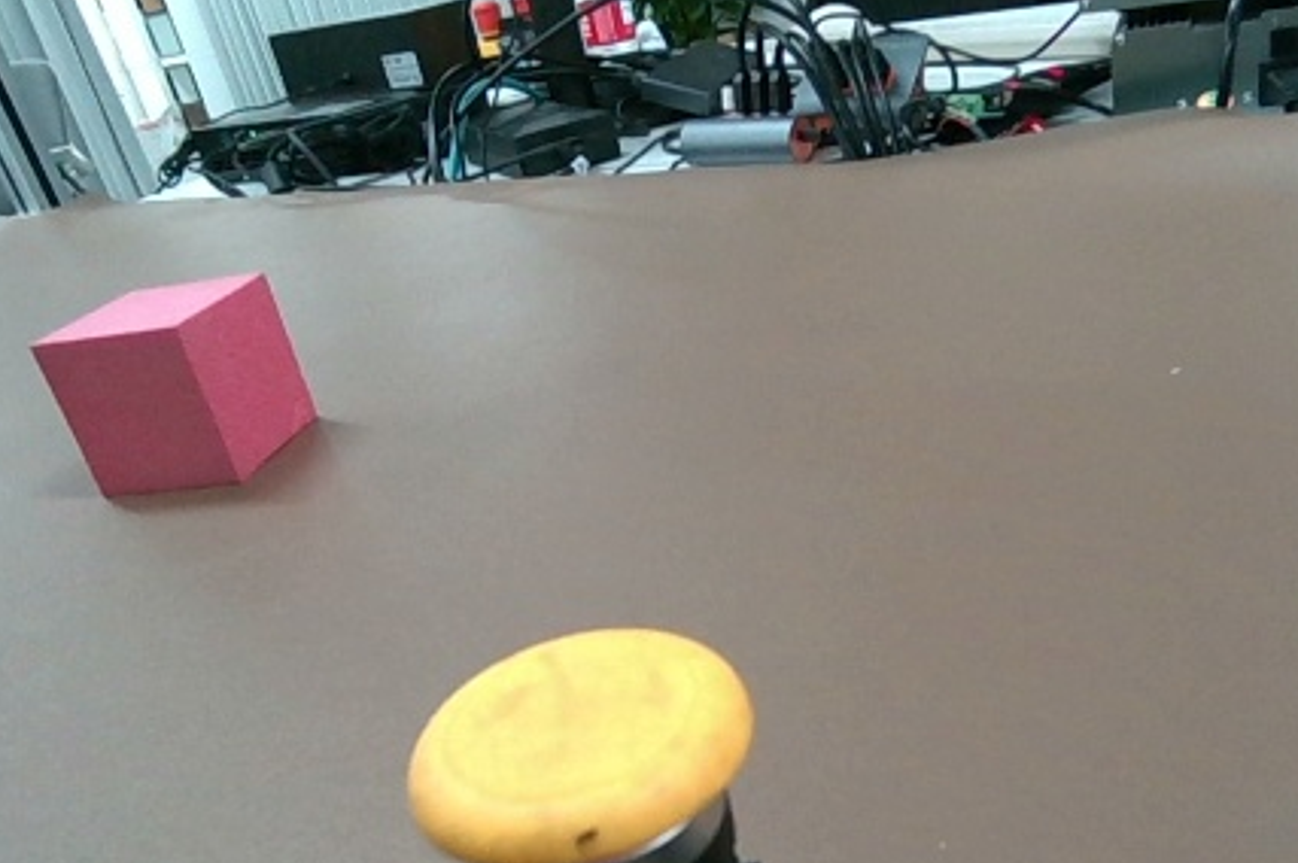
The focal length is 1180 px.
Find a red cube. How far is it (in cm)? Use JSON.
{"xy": [180, 384], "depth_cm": 39.8}
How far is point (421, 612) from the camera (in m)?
0.314
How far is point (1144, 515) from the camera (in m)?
0.290
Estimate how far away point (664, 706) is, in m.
0.125
